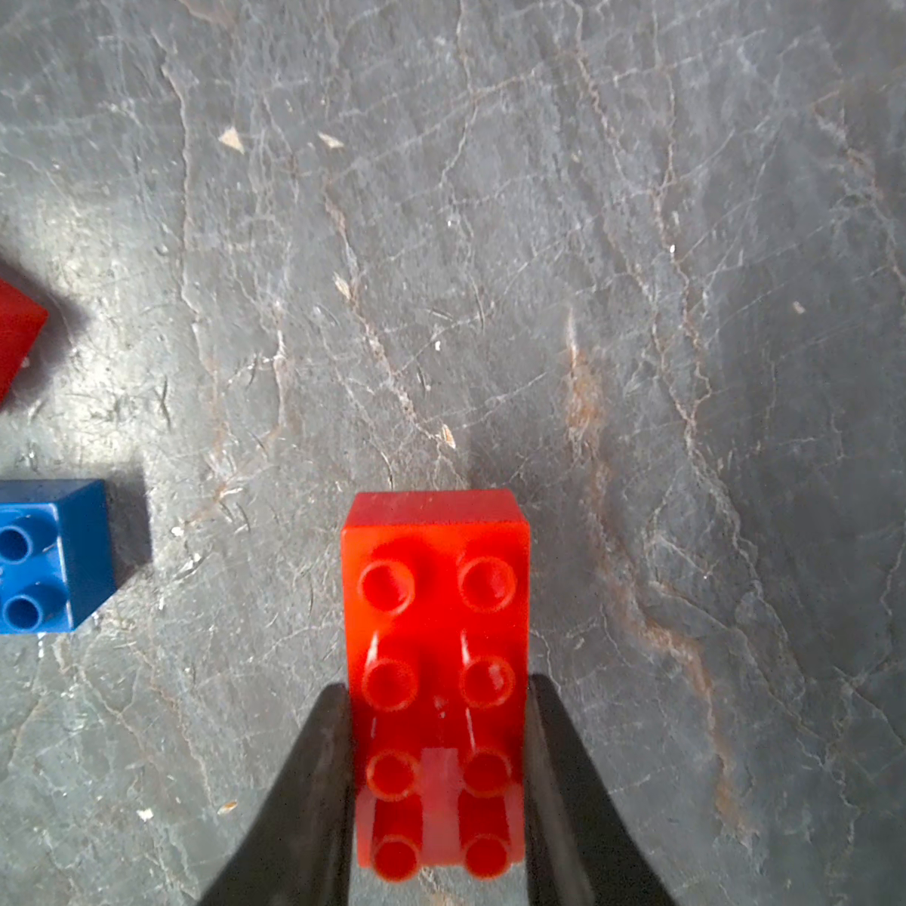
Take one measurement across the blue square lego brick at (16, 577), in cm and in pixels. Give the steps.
Actual size ≈ 3.5 cm
Edges: (13, 480), (19, 632)
Size in pixels = √((19 − 13)² + (632 − 480)²) = 152 px
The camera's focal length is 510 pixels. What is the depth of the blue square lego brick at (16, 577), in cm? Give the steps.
Depth = focal length × actual size ÷ size in pixels = 510 × 3.5 ÷ 152 = 11.7 cm
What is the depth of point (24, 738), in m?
0.150
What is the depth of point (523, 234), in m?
0.134
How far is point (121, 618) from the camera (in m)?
0.146
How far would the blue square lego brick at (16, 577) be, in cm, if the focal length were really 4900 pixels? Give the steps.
Depth = focal length × actual size ÷ size in pixels = 4900 × 3.5 ÷ 152 = 112.8 cm
